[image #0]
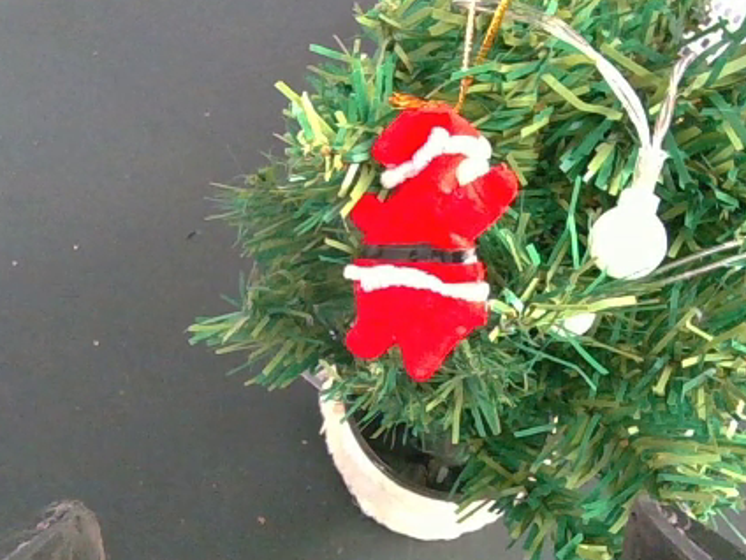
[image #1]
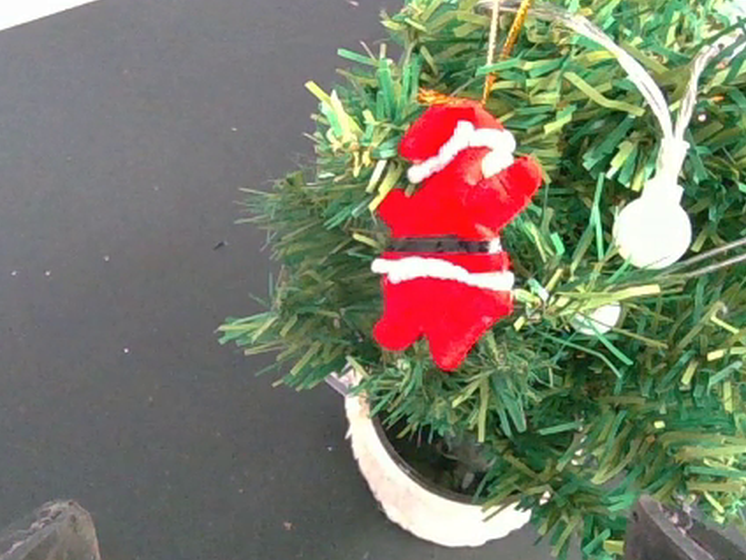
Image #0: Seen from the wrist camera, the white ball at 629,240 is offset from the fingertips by 0.05 m right.
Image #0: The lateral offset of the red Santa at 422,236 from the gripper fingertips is 0.01 m right.
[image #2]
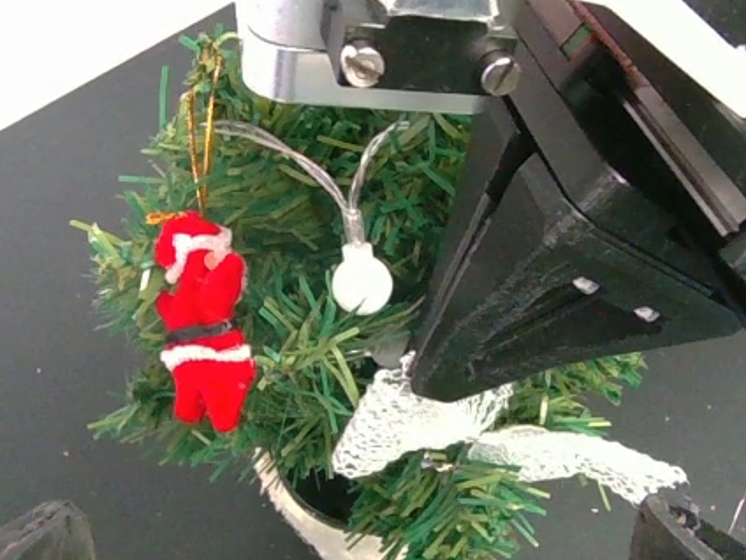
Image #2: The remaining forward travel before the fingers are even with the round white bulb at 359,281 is 0.08 m.
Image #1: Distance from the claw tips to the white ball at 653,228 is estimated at 0.09 m.
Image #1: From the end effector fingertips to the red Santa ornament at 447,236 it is 0.07 m.
